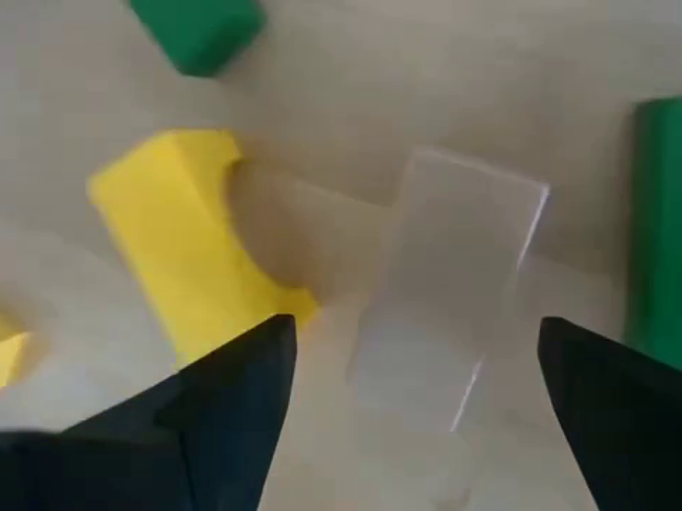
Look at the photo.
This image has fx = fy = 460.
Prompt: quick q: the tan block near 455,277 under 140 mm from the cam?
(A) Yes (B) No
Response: A

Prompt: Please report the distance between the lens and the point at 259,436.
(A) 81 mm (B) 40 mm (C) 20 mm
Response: A

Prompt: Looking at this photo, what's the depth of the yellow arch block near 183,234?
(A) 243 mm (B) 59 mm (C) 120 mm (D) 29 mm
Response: C

